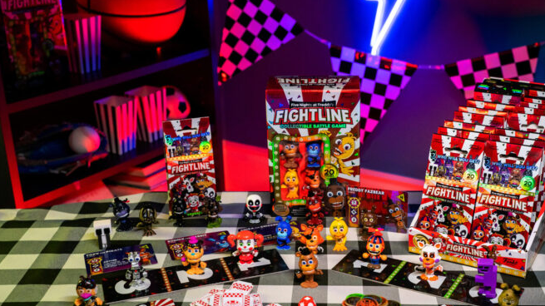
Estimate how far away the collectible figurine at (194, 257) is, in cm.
93.4
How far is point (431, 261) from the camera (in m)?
1.027
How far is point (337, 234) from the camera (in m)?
1.117
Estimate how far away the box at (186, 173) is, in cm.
109.1
